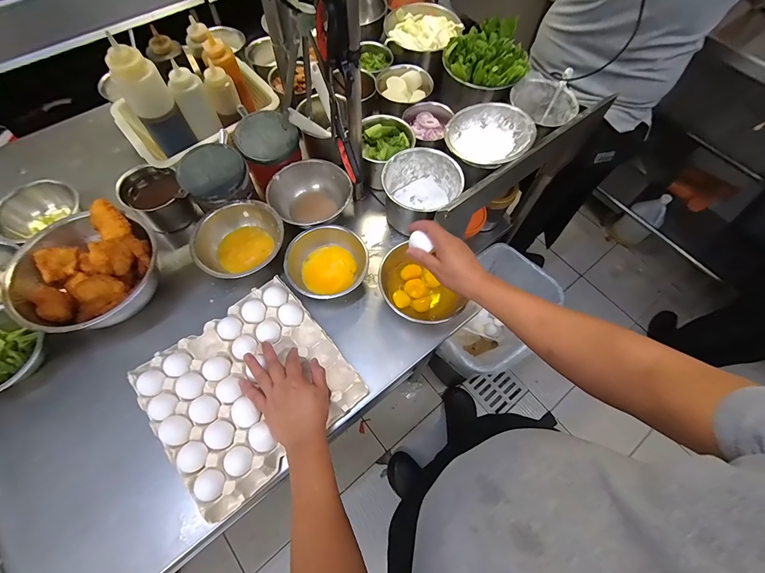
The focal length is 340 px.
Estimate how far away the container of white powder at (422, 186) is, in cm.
71.7
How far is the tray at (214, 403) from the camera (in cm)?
57.7
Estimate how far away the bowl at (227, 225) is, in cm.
67.7
